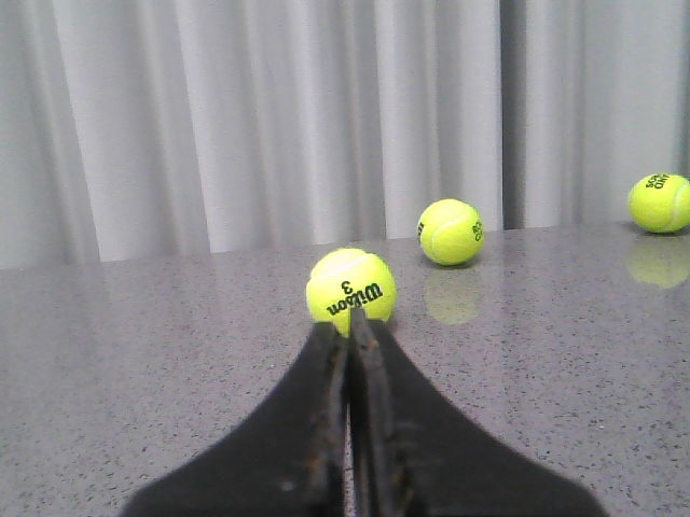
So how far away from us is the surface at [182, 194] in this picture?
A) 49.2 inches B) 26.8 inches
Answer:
B) 26.8 inches
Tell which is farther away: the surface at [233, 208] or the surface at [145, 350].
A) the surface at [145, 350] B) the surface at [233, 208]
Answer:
B) the surface at [233, 208]
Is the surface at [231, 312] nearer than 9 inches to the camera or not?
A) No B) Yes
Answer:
A) No
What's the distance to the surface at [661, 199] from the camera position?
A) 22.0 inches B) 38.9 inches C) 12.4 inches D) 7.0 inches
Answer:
A) 22.0 inches
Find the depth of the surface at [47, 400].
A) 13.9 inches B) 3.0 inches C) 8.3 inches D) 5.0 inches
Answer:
A) 13.9 inches
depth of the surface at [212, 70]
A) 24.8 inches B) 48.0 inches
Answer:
A) 24.8 inches
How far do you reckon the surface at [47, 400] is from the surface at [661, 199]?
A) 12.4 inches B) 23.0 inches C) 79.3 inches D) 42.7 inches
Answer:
B) 23.0 inches
